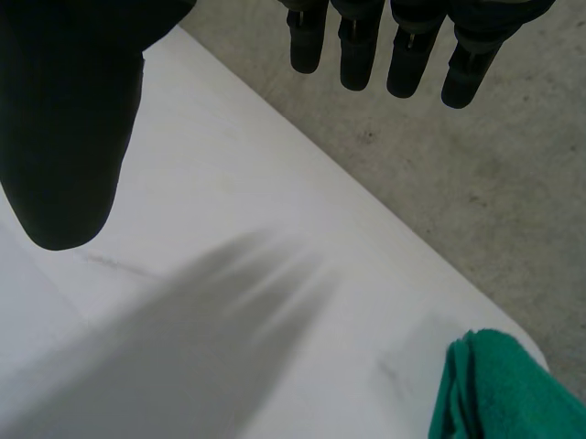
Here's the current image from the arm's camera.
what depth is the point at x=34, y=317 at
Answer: Around 6.5 inches.
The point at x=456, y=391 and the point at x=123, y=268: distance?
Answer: Roughly 10.8 inches in a straight line.
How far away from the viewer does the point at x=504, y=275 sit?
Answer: Looks like 23.3 inches.
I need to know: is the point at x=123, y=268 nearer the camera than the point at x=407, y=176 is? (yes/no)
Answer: yes
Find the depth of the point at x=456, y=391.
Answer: Approximately 11.6 inches.
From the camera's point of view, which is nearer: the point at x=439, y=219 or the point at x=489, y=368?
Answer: Going with the point at x=489, y=368.
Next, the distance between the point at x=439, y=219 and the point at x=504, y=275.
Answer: Just about 5.4 inches.
